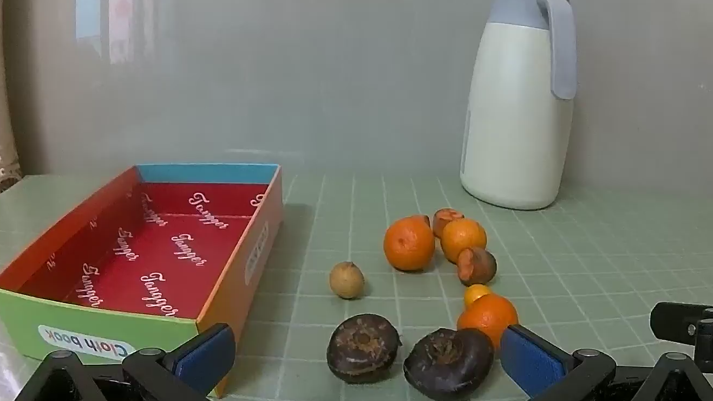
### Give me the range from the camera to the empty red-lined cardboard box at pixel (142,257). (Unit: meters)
approximately 0.319 m

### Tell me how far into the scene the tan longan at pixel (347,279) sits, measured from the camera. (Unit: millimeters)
approximately 284 mm

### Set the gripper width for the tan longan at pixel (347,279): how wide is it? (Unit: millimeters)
approximately 26 mm

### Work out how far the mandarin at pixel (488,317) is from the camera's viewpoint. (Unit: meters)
approximately 0.230 m

